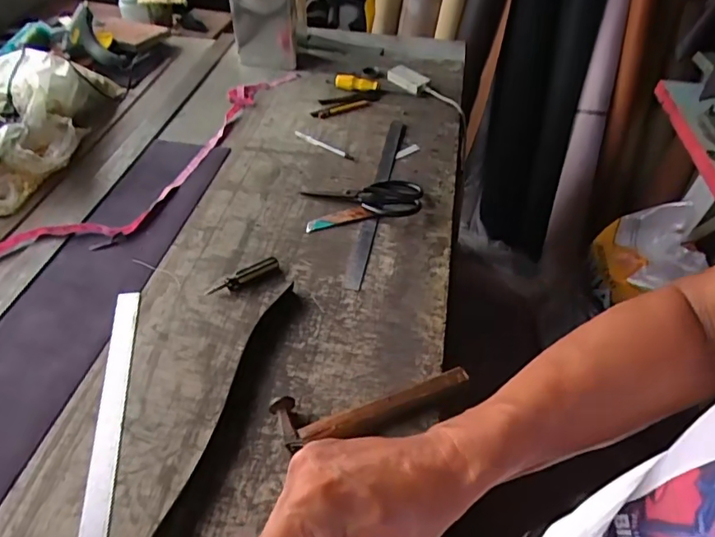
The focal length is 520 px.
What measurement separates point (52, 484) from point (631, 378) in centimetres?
59.4

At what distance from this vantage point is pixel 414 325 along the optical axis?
0.73 metres

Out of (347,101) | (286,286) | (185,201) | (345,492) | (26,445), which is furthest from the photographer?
(347,101)

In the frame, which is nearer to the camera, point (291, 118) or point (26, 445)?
point (26, 445)

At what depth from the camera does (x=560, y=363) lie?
0.33m

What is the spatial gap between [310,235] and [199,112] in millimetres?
514

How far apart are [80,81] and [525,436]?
1.16 metres

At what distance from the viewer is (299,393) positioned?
0.65m

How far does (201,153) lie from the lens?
1023 mm

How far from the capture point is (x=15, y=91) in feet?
3.14

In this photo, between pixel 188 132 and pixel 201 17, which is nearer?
pixel 188 132

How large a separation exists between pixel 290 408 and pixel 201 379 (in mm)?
134

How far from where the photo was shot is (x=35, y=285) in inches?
30.95

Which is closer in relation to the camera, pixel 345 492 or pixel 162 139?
pixel 345 492

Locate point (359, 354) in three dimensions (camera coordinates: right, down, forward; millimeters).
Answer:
(2, 116, 697)

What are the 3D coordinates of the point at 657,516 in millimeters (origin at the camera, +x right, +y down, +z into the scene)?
(163, 134, 280)

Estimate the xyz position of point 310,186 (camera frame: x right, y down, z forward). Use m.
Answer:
(-0.087, -0.151, 0.952)

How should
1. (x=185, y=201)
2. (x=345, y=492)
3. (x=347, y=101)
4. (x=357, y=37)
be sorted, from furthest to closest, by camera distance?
(x=357, y=37) > (x=347, y=101) > (x=185, y=201) > (x=345, y=492)

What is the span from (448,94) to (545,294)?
0.97 m

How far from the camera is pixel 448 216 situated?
2.992ft

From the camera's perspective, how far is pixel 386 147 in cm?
107.7

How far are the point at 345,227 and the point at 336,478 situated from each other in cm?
64.4

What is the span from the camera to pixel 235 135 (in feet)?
3.58
